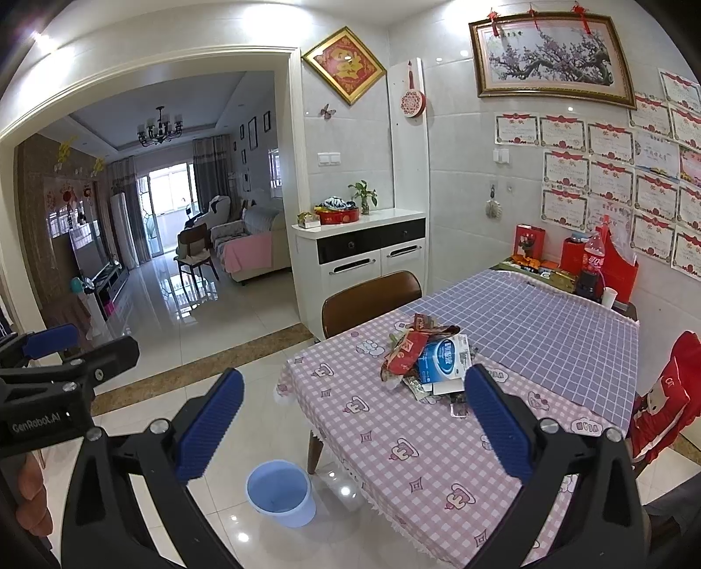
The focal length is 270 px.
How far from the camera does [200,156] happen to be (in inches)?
192.21

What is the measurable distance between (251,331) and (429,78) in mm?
2462

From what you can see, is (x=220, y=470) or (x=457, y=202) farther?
(x=457, y=202)

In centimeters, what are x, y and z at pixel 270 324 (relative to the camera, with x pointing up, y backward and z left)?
(-28.0, -228.9, 72.5)

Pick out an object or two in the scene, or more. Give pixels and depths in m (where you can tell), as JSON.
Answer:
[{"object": "white cabinet", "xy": [359, 258], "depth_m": 1.660}, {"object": "table", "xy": [438, 460], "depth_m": 0.410}, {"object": "brown chair", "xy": [373, 298], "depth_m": 0.958}, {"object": "purple checked cloth", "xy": [548, 324], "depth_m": 0.759}, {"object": "light blue bucket", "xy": [281, 493], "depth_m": 0.881}, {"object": "cola bottle", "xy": [592, 263]}]

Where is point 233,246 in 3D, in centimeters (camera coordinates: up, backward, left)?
(53.1, -279.7, 134.7)

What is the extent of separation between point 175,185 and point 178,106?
2.596 meters

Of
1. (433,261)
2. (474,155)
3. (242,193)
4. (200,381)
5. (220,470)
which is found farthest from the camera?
(242,193)

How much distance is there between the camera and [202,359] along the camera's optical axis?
6.010 ft

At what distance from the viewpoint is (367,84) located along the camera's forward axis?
1.571 m

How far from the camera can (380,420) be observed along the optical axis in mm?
515

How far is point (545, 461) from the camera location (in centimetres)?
5.3

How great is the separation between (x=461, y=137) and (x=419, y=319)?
53.27 inches

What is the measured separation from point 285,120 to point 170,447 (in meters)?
1.886

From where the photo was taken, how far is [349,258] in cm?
161.6

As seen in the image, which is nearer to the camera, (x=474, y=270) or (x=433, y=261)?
(x=474, y=270)

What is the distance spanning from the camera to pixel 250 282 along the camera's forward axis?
10.582 feet

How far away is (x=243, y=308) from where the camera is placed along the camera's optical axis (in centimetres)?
260.5
